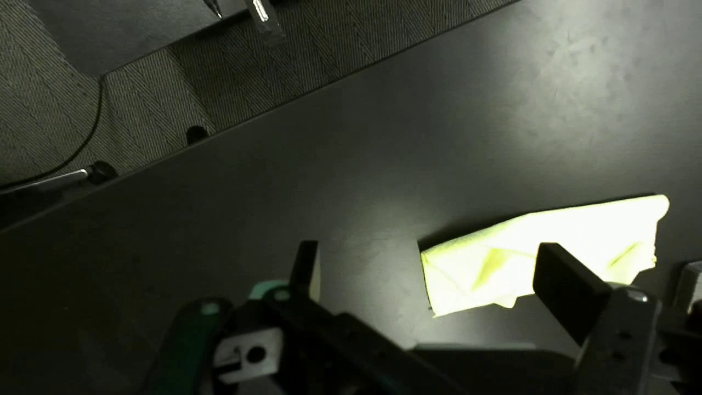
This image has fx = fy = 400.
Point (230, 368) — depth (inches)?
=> about 4.3 inches
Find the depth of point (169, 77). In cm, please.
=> about 123.6 centimeters
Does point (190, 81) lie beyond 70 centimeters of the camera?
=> yes
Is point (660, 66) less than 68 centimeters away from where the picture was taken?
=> yes
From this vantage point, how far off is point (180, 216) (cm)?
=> about 51.3 centimeters
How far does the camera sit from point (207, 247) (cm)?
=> about 53.5 centimeters
